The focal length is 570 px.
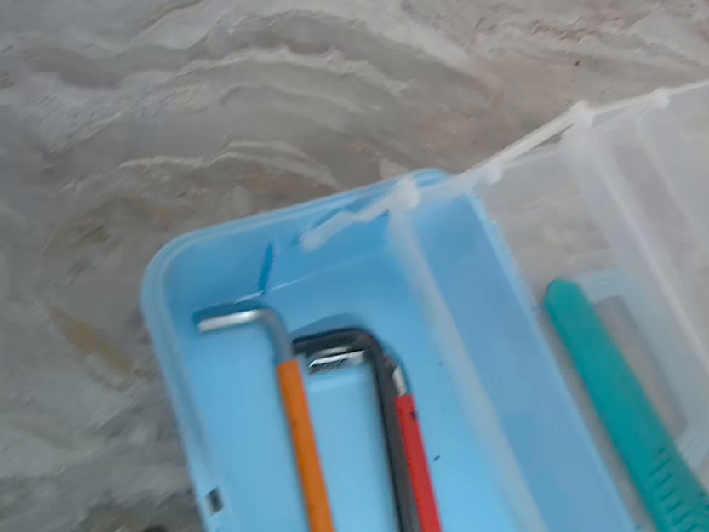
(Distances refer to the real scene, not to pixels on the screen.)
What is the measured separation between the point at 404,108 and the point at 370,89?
1.00 inches

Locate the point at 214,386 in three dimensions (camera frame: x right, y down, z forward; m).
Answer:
(-0.063, 0.053, 0.297)

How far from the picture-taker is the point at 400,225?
24.6 cm

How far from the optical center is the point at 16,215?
31.0 centimetres

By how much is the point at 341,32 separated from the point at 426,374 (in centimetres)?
22.6

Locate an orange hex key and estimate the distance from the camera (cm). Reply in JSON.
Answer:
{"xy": [313, 480], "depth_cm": 28.2}

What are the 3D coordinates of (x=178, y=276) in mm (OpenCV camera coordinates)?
(-69, 3, 256)

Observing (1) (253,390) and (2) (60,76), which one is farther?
(2) (60,76)

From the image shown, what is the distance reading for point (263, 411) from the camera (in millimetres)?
297

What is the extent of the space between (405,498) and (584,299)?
12.6cm

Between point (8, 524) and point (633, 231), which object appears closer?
point (633, 231)

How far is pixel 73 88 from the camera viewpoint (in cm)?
34.0

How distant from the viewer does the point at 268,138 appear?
35.5cm

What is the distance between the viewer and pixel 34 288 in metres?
0.30

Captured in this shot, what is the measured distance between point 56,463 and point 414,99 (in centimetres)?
27.4

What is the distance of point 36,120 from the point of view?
32.9 cm

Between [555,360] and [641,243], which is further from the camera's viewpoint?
[555,360]

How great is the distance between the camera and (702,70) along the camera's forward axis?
0.49m
